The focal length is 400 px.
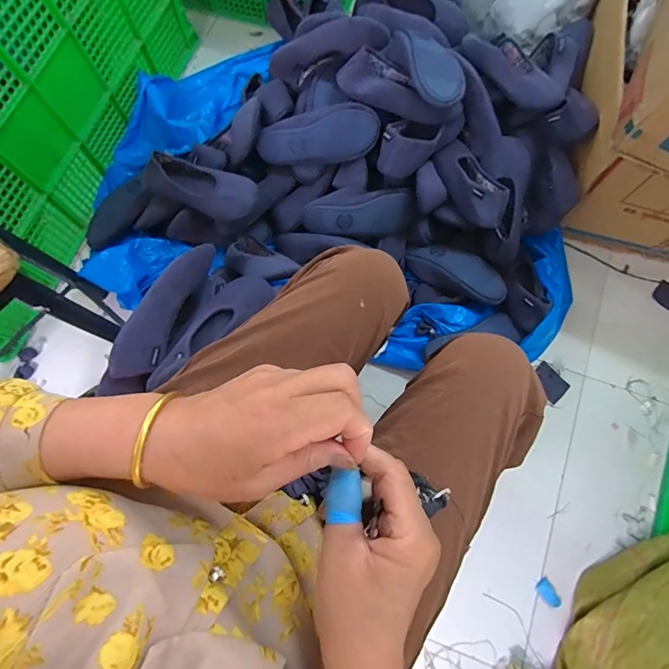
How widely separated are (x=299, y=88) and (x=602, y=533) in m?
1.136

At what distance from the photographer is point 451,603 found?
2.632ft

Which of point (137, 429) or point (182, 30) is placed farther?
point (182, 30)

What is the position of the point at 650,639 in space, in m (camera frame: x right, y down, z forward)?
(0.535, 0.516, 0.680)

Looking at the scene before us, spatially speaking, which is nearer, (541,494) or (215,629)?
(215,629)

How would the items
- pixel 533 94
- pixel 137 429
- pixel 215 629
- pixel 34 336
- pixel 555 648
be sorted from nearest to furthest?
1. pixel 215 629
2. pixel 137 429
3. pixel 555 648
4. pixel 533 94
5. pixel 34 336

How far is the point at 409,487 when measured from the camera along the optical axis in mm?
236

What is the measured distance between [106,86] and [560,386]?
4.050 feet

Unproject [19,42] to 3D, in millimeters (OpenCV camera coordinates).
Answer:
(-570, -529, 726)

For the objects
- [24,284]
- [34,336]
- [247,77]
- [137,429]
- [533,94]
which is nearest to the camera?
[137,429]

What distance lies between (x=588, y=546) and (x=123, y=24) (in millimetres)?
1516

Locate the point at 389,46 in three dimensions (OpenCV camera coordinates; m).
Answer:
(0.116, -0.609, 0.851)

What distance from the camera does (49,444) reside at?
23.5cm

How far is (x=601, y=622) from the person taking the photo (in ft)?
2.375

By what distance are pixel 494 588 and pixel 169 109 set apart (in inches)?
51.29

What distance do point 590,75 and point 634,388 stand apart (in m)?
0.791

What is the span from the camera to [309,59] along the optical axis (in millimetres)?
843

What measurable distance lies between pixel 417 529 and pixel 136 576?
0.144 metres

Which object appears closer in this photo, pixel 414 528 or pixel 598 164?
pixel 414 528

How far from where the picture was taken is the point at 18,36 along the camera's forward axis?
2.372 feet

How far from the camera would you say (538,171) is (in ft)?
2.960

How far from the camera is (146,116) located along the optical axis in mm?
922

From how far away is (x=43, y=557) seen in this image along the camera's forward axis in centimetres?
18.4
